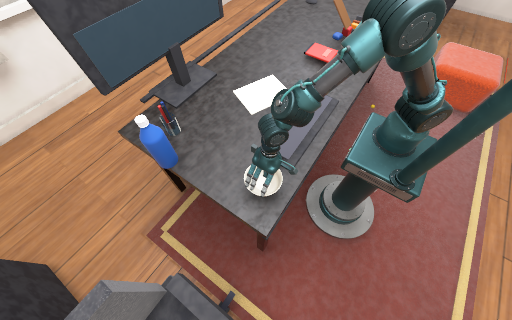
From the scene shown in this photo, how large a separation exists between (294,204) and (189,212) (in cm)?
76.9

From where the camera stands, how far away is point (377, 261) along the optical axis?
1.384 metres

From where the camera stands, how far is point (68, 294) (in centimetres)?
128.5

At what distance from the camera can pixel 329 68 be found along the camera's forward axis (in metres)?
0.472

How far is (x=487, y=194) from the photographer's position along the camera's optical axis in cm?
161.6

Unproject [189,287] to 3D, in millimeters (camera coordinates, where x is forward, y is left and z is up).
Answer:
(813, 252, -482)

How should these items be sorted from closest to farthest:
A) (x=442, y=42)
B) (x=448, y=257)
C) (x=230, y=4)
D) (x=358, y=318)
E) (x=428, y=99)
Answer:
(x=428, y=99) < (x=358, y=318) < (x=448, y=257) < (x=442, y=42) < (x=230, y=4)

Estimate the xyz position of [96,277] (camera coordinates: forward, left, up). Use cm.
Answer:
(136.1, 101.0, -74.4)

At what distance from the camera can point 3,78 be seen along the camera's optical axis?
1734 mm

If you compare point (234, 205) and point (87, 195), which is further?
point (87, 195)

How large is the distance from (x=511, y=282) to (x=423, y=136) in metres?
1.398

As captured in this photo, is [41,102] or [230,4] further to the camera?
[230,4]

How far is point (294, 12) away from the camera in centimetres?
160.6

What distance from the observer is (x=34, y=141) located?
6.299 ft

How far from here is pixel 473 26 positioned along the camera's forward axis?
2.861 meters

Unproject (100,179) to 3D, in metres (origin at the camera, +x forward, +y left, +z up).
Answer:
(1.720, 1.244, -0.156)

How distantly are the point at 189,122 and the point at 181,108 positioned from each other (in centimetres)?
11.0

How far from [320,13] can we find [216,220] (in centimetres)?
169.9

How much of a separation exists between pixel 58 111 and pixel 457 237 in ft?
11.525

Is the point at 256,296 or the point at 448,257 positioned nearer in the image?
the point at 256,296

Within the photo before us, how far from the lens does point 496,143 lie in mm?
1858

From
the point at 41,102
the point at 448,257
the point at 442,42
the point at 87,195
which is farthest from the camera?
the point at 442,42

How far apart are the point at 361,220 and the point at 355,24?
130.6 centimetres
